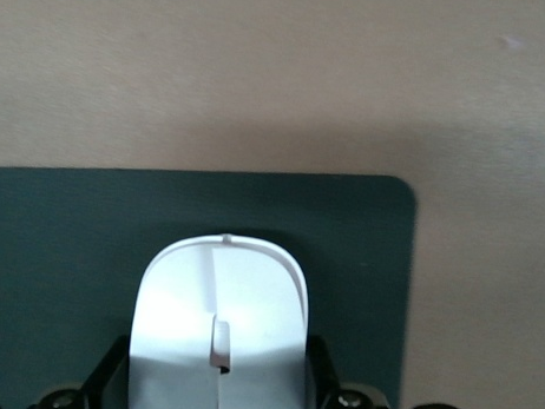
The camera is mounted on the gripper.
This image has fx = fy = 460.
Point to a dark grey mat.
(57, 255)
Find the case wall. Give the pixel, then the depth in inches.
no case wall in view
Can the camera see the white mouse right now? Write 1 for yes and 0 for no.
1
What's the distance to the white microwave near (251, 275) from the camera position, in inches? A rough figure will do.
no white microwave visible
